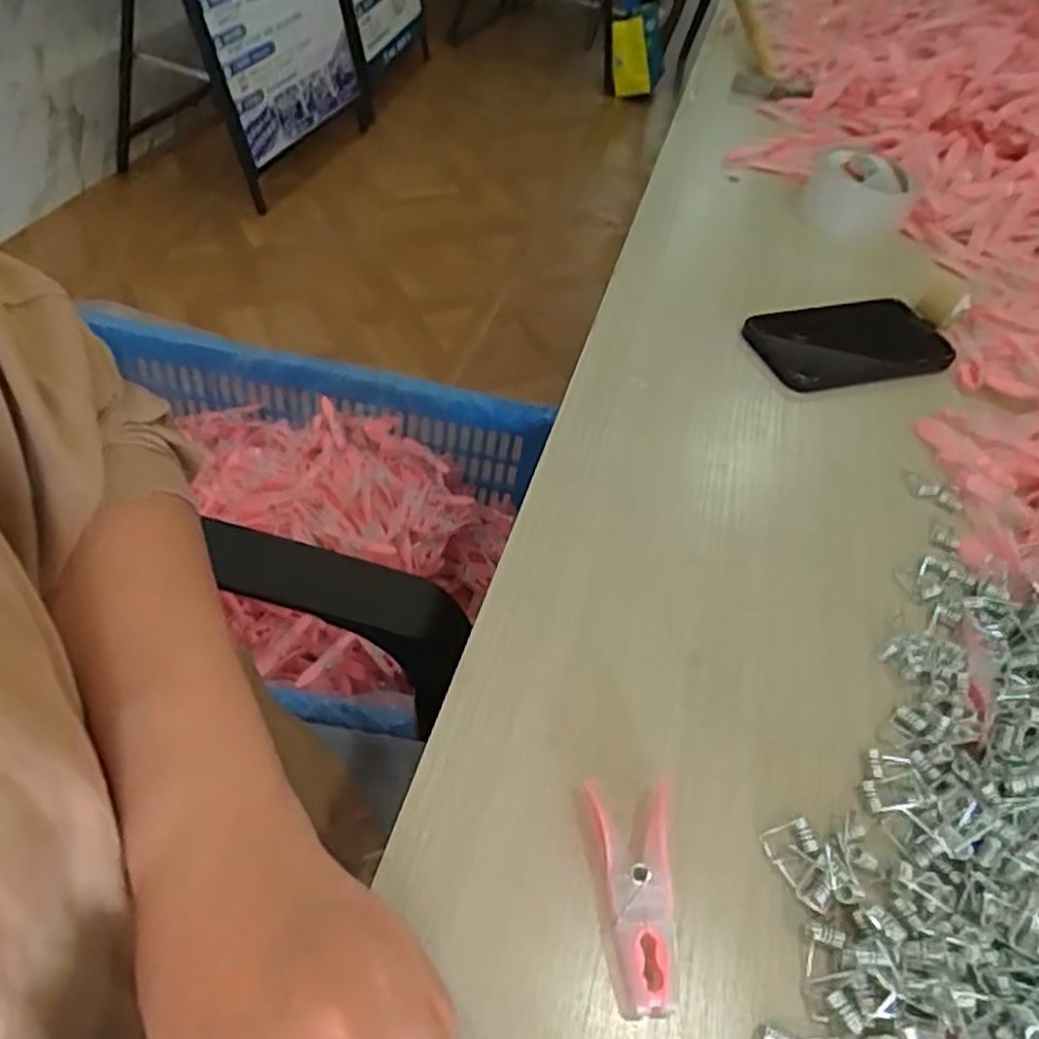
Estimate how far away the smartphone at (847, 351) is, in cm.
55.8
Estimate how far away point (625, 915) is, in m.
0.277
